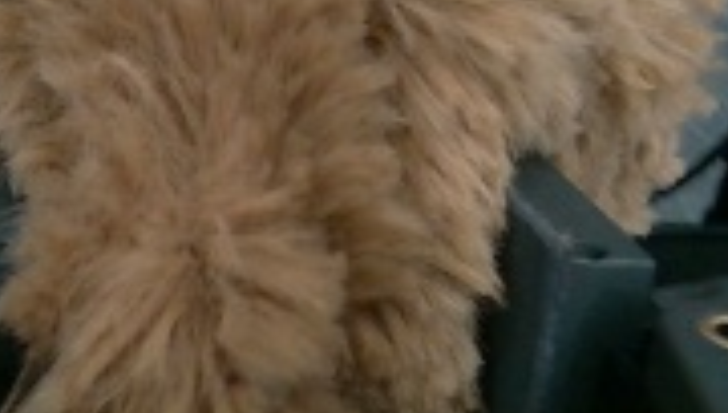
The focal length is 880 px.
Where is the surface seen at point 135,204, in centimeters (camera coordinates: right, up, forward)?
(-2.0, 0.0, 7.4)

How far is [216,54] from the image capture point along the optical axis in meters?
0.077

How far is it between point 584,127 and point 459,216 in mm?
23

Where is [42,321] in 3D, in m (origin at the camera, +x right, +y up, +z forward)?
(-0.027, -0.010, 0.071)

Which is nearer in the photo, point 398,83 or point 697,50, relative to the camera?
point 398,83

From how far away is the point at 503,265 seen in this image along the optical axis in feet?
0.284

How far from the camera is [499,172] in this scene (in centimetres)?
8.6

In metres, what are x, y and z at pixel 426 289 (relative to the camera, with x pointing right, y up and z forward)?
(0.005, -0.007, 0.081)

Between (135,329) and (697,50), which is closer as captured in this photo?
(135,329)

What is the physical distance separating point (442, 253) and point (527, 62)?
0.021 m

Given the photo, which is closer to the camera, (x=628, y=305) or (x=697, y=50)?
(x=628, y=305)

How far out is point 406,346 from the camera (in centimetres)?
8.0

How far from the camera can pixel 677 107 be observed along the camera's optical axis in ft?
0.341

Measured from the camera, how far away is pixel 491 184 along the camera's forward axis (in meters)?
0.085

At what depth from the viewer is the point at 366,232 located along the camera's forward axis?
0.259 ft

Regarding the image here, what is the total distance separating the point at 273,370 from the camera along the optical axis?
0.241 feet

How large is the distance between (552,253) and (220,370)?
0.030 meters

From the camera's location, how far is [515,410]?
0.085 metres

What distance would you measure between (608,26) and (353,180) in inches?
1.32

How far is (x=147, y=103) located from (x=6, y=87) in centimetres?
1.5

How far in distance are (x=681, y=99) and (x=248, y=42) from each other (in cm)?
5.2
